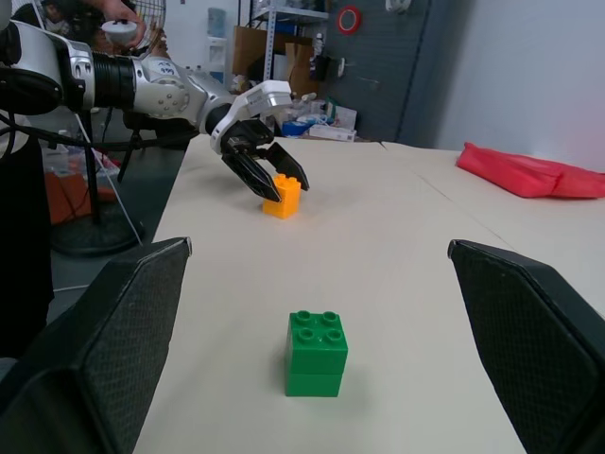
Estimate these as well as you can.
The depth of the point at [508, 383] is 2.9 inches.
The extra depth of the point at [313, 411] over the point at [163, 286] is 4.8 inches.
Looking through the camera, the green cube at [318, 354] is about 7.7 inches away.
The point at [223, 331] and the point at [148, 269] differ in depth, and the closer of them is the point at [148, 269].
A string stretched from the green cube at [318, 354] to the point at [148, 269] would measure 5.5 inches.
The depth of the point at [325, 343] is 7.8 inches.
